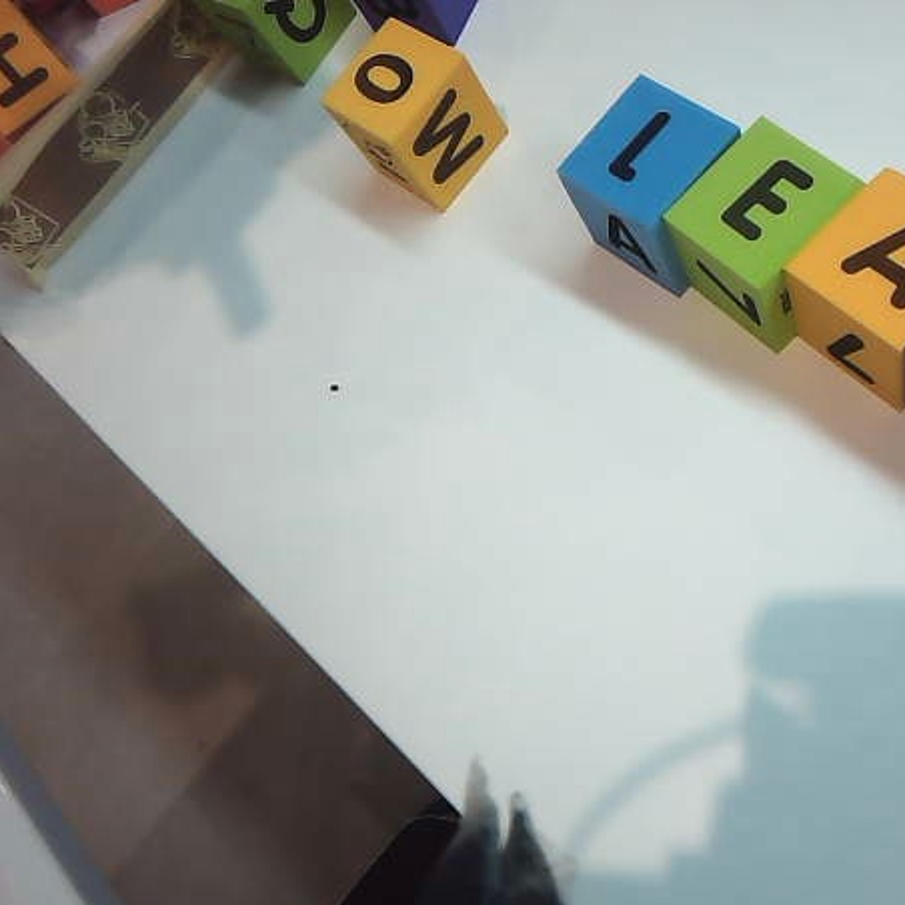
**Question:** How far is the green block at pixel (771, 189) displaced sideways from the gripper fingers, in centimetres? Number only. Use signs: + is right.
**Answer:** 6.8

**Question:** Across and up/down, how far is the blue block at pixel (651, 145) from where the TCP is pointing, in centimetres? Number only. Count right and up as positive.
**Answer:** (2.7, 1.0)

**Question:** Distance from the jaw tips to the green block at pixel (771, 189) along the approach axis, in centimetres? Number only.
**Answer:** 26.1

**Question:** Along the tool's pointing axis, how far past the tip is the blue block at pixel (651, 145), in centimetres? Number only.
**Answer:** 29.1

